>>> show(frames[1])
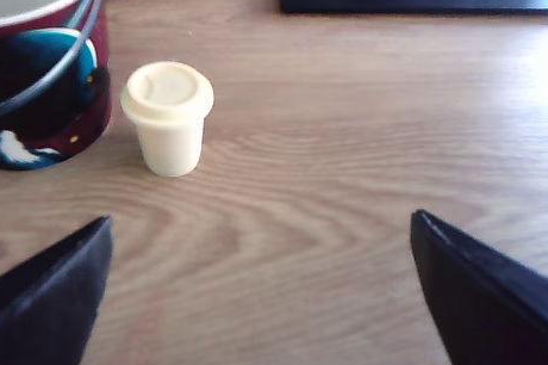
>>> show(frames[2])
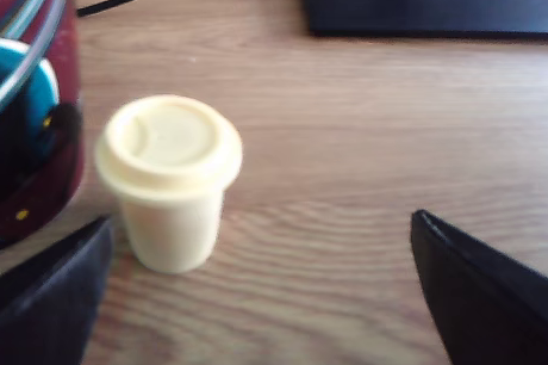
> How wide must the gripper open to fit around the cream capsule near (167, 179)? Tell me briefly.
For the cream capsule near (167, 179), the width is 3.5 centimetres.
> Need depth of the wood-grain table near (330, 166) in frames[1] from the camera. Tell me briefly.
The distance between the lens and the wood-grain table near (330, 166) in frames[1] is 24.5 centimetres.
